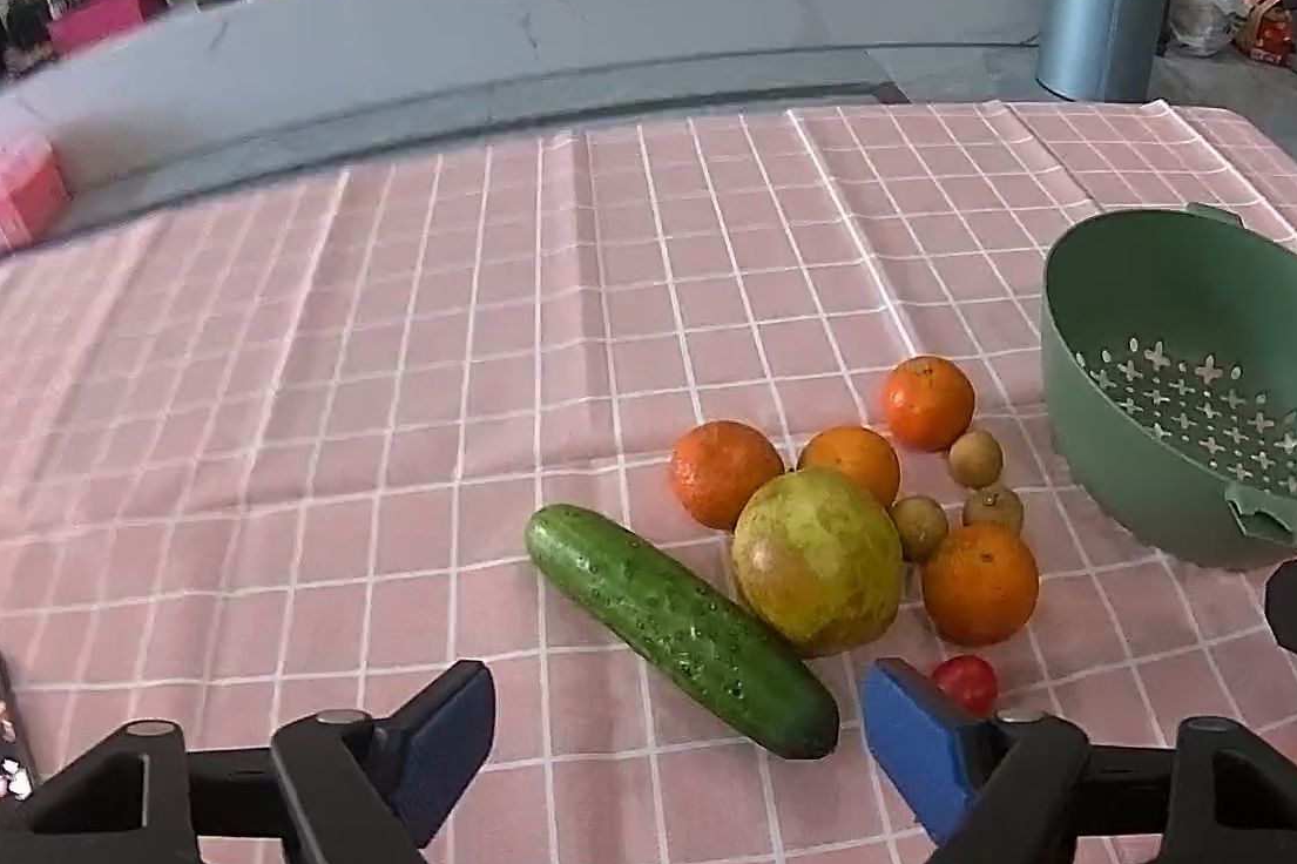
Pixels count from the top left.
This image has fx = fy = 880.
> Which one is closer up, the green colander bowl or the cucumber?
cucumber
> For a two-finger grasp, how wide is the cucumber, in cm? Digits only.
3.5
